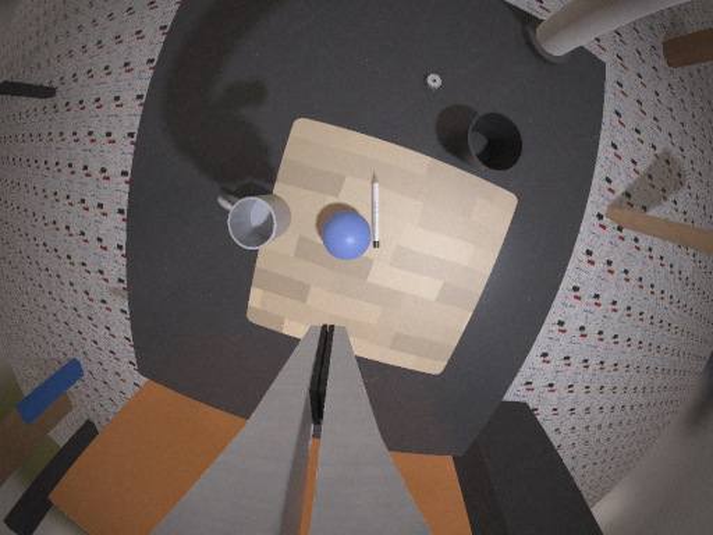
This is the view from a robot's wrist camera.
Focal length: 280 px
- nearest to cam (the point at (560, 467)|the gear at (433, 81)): the gear at (433, 81)
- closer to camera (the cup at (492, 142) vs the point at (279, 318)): the cup at (492, 142)
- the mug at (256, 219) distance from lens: 16.0in
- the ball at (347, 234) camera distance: 13.7in
